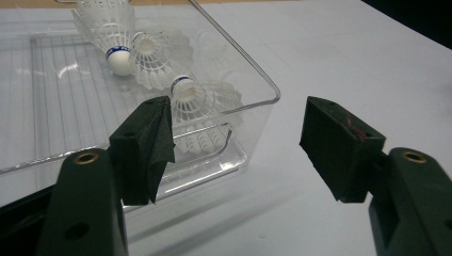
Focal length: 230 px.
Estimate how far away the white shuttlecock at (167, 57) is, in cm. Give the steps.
Actual size ~ 6.1 cm
Edges: (130, 57), (192, 57)
Apparent size = 192 - 130 = 62 px
Depth = focal length * actual size / apparent size = 230 * 6.1 / 62 = 22.6 cm
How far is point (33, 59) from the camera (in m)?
0.243
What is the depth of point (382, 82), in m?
0.337
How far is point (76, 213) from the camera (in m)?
0.053
